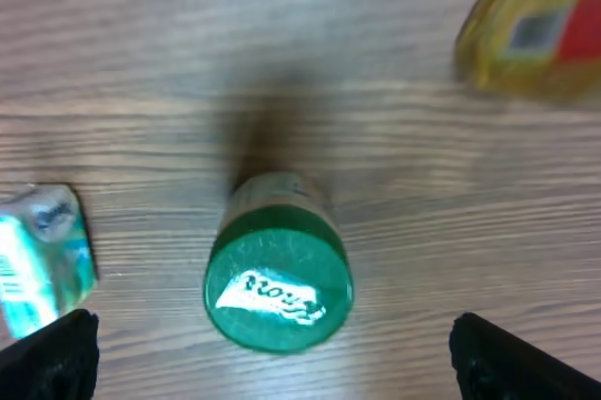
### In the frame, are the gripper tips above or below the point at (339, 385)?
above

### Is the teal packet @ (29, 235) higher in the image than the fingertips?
yes

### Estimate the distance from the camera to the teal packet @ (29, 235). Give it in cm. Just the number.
18.3

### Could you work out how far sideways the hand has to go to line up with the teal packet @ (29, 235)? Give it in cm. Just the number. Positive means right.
-13.1

